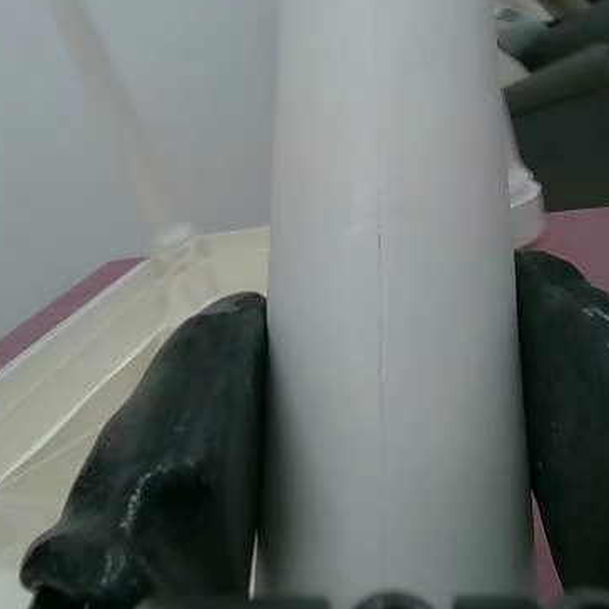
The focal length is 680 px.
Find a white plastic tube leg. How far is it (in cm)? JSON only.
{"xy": [396, 442], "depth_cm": 7.3}
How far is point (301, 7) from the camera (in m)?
0.091
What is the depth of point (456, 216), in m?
0.081
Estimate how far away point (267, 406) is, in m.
0.081
